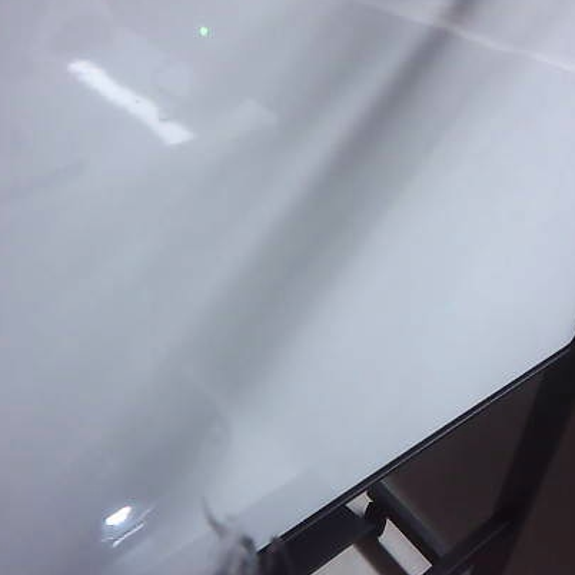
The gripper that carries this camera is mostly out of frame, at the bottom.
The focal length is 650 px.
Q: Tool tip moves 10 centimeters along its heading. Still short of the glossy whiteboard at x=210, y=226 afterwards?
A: yes
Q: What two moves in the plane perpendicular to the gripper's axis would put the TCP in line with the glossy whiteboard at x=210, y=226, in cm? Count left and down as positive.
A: (+4.4, +3.7)
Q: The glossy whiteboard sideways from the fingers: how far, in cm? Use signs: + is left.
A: +4.4
